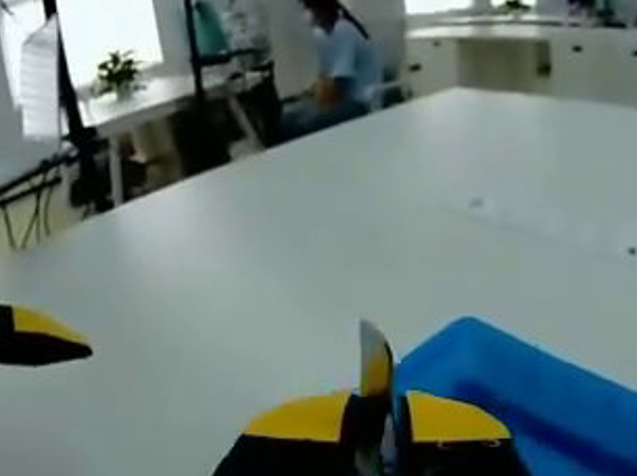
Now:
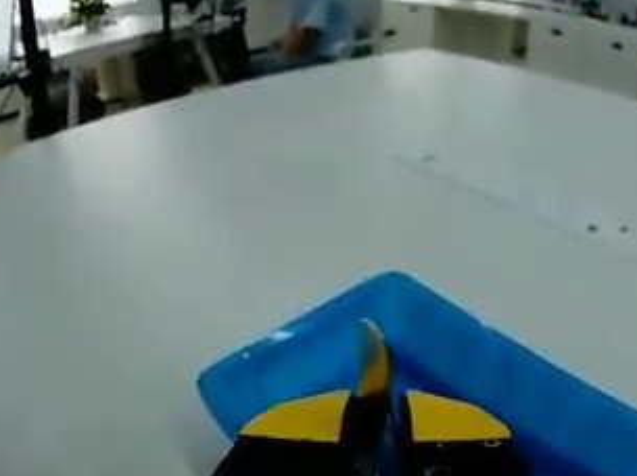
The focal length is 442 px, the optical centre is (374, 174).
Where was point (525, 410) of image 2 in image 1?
[583, 421]
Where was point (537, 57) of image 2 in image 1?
[561, 77]
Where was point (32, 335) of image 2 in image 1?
[130, 403]
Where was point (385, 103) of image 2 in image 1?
[425, 150]
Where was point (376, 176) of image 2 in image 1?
[429, 225]
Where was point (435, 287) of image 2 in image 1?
[495, 323]
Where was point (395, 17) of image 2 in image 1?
[419, 53]
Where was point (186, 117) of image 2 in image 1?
[234, 185]
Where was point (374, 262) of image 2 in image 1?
[439, 307]
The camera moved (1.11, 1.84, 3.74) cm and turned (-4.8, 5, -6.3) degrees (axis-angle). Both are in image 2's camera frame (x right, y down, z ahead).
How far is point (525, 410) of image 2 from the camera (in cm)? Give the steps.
In image 1: (583, 421)
Lens distortion: too large to triangulate
Depth by eye ≈ 17.9 cm
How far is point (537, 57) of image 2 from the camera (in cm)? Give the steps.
In image 1: (561, 77)
Lens distortion: too large to triangulate
Depth by eye ≈ 252.1 cm
